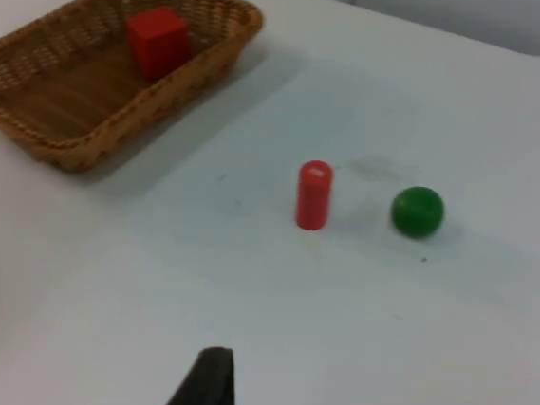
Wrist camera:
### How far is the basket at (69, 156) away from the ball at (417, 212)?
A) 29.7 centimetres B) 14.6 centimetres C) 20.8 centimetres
A

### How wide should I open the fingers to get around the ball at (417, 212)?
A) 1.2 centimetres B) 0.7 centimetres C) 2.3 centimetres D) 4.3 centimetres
D

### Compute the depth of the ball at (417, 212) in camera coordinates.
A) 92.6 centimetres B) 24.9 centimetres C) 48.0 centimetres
C

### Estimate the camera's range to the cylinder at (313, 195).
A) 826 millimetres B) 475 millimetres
B

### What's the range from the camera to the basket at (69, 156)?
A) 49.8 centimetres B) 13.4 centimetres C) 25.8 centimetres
A

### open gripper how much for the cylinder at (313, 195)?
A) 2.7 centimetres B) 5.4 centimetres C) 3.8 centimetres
A

